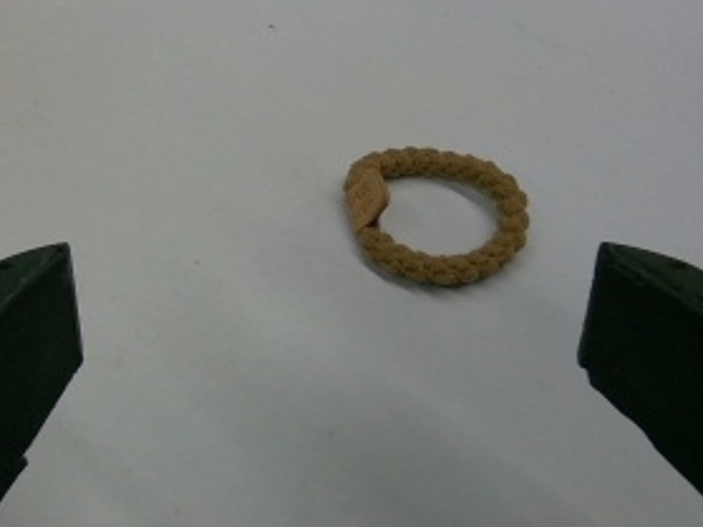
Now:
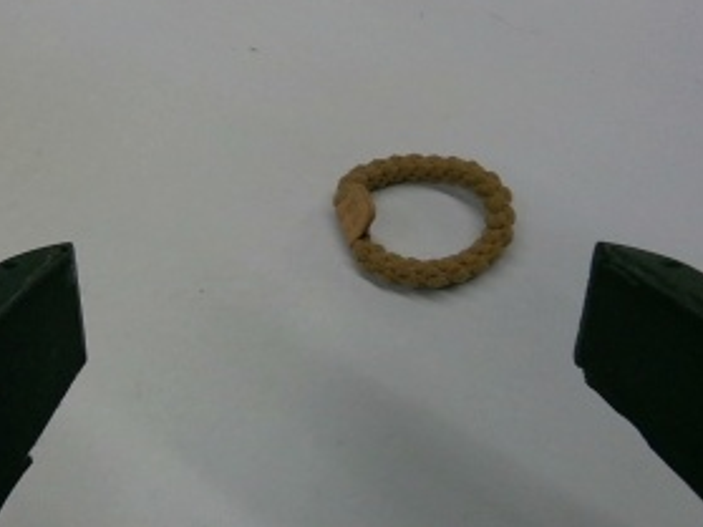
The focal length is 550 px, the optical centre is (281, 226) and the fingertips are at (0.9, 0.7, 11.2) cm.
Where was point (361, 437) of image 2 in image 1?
[354, 433]
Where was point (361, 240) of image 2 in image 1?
[370, 228]
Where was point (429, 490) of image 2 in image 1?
[421, 494]
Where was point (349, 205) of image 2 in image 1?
[360, 191]
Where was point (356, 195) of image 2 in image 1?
[369, 180]
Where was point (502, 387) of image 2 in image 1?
[504, 392]
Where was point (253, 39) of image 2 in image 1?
[272, 16]
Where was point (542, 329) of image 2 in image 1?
[548, 337]
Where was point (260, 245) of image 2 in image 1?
[263, 223]
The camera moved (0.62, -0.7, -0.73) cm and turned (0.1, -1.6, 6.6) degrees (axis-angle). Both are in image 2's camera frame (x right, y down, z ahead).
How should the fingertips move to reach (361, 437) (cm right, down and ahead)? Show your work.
Same point in image 1: (354, 433)
Lens distortion: small
With the camera's turn undone = (354, 433) rotated by (-0.1, 1.6, -6.6) degrees = (393, 424)
Parallax in x = 393 - 361 = 32 px
Pixels from centre = 393 - 281 = 112 px
Depth = (focal length * move right - pixels from centre * move ahead) / parallax = (550 * 0.62 - 112 * (-0.73)) / 32 = (341 - (-81.76)) / 32 = 422.76 / 32 = 13.2 cm
Right of the camera = (x - centre x) * depth / focal length = (361 - 281) * 13.2 / 550 = 1.9 cm
Down from the camera = (y - centre y) * depth / focal length = (437 - 226) * 13.2 / 550 = 5.1 cm
Offset = (right, down, depth) - fingertips = (1.9, 5.1, 13.2) - (0.9, 0.7, 11.2) = (1.0, 4.4, 2.0) cm
If I closed now, would that point be between the fingertips? no
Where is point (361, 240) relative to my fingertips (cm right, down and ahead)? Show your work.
Same point in image 1: (370, 228)
Lens distortion: small
With the camera's turn undone = (370, 228) rotated by (-0.1, 1.6, -6.6) degrees = (385, 218)
Parallax in x = 385 - 361 = 24 px
Pixels from centre = 385 - 281 = 104 px
Depth = (focal length * move right - pixels from centre * move ahead) / parallax = (550 * 0.62 - 104 * (-0.73)) / 24 = (341 - (-75.92)) / 24 = 416.92 / 24 = 17.4 cm
Right of the camera = (x - centre x) * depth / focal length = (361 - 281) * 17.4 / 550 = 2.5 cm
Down from the camera = (y - centre y) * depth / focal length = (240 - 226) * 17.4 / 550 = 0.4 cm
Offset = (right, down, depth) - fingertips = (2.5, 0.4, 17.4) - (0.9, 0.7, 11.2) = (1.6, -0.3, 6.2) cm
If I closed now, would that point be between the fingertips? no
